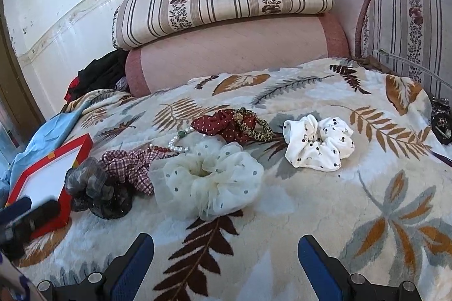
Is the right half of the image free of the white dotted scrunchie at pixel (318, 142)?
no
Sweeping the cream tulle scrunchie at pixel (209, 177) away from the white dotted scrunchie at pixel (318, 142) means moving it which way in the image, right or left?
left
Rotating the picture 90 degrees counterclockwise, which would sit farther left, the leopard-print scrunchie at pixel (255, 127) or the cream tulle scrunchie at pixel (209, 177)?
the leopard-print scrunchie
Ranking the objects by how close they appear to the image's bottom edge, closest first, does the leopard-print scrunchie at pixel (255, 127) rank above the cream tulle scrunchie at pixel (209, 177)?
no
